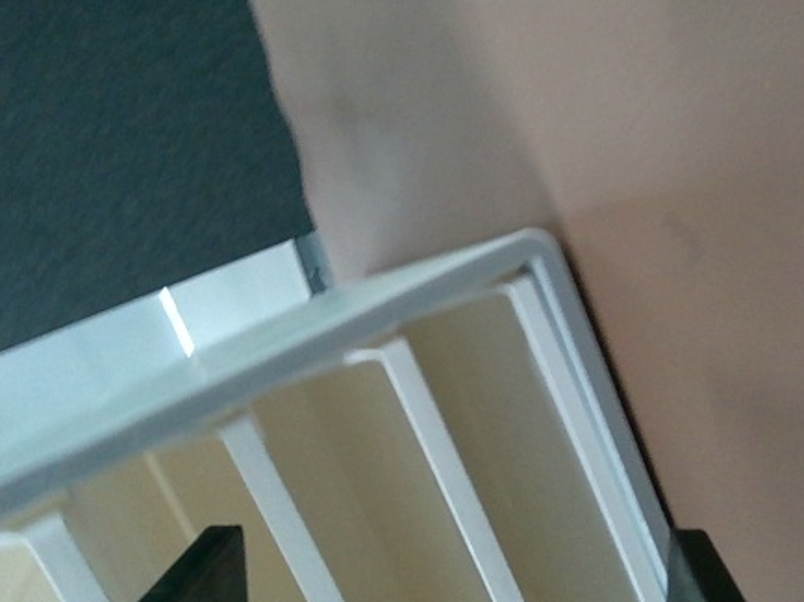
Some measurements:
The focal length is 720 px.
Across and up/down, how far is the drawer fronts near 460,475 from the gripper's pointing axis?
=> left by 0.3 in, down by 1.0 in
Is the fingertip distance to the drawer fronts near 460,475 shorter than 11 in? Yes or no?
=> yes
